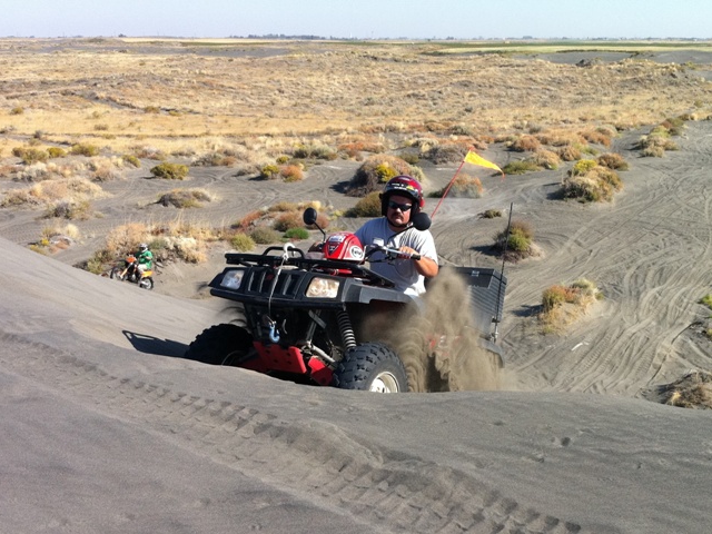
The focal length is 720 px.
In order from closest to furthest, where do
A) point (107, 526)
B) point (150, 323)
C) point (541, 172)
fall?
point (107, 526)
point (150, 323)
point (541, 172)

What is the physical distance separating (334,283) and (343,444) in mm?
1553

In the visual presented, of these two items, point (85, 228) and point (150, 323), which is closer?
point (150, 323)

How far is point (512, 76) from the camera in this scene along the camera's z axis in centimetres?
7790

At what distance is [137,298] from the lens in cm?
990

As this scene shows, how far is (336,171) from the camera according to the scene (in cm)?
2873

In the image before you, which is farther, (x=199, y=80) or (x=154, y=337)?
(x=199, y=80)

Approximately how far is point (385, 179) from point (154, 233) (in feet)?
30.0

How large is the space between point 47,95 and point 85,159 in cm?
3515

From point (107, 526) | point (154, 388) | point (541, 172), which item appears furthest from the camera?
point (541, 172)

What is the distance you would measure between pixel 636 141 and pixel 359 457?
110ft

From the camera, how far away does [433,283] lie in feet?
21.3

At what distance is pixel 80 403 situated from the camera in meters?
4.34

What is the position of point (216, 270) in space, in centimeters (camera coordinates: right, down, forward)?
(-294, 8, 1536)

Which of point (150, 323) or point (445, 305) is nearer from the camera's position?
point (445, 305)

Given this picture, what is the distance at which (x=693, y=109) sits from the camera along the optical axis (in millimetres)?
51301

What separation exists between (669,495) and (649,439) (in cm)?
77

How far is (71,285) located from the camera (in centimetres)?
906

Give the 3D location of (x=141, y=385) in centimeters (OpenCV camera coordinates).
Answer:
(-137, 76, 469)

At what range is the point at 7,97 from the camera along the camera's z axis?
197 feet

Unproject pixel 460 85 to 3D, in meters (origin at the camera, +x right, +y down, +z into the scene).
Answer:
(10.49, -18.33, 72.36)

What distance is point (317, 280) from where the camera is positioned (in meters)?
5.04

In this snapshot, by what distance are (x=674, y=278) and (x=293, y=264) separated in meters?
10.6
